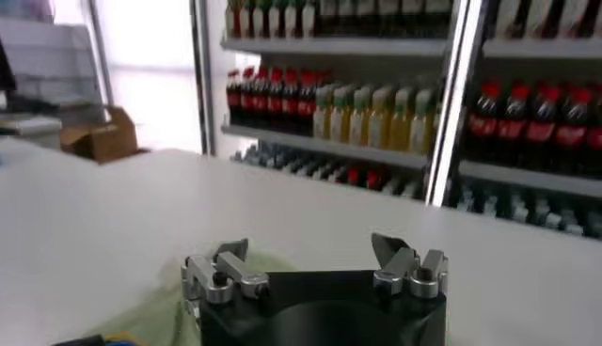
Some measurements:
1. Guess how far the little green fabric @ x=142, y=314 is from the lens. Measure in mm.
The little green fabric @ x=142, y=314 sits about 285 millimetres away.
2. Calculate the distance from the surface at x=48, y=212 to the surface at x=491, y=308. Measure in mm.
They're about 577 millimetres apart.
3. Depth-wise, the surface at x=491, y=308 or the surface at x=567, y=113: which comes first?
the surface at x=491, y=308
